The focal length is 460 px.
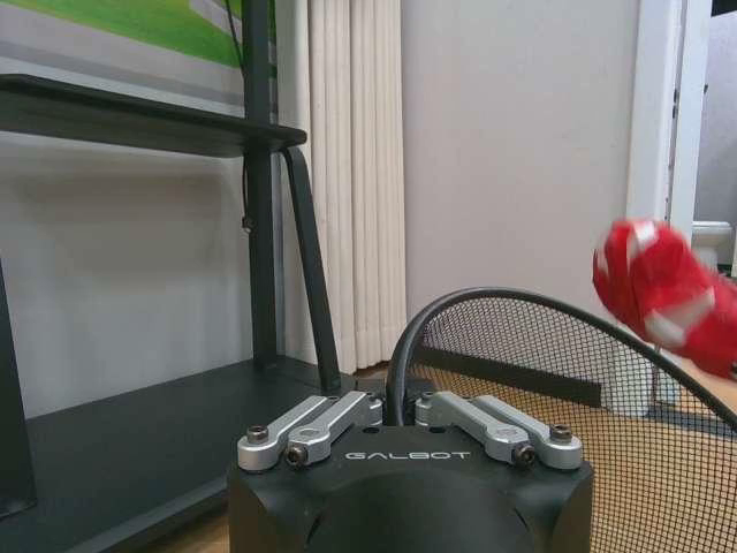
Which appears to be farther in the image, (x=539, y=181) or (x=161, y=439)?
(x=539, y=181)

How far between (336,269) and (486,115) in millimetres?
546

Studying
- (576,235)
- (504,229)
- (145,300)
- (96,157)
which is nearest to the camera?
(96,157)

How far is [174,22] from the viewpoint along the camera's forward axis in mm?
936

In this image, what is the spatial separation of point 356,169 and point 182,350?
60.5 centimetres

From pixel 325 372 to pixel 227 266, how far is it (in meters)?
0.37

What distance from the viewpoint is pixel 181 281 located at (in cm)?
99.8

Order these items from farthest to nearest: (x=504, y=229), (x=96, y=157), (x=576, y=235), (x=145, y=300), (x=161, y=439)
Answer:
(x=504, y=229), (x=576, y=235), (x=145, y=300), (x=96, y=157), (x=161, y=439)

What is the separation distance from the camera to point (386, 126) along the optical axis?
1.23 metres

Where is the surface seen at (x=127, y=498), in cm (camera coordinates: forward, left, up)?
(56.4, 30.3, -27.0)

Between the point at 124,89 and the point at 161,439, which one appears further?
the point at 124,89

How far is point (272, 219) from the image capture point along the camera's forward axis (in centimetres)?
108.0

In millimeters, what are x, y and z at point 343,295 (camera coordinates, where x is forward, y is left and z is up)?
(1156, 66, -32)

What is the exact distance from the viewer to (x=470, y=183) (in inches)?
47.35

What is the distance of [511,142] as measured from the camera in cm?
111.7

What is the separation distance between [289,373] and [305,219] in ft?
1.15

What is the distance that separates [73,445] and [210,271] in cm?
45.7

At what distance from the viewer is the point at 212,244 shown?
1047 mm

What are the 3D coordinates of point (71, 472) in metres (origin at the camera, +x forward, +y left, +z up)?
(0.618, 0.409, -0.261)

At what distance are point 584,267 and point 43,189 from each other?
1101 mm

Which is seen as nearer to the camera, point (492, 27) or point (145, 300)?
point (145, 300)

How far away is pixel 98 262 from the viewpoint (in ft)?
2.86

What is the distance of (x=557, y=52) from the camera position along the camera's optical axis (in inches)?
40.38
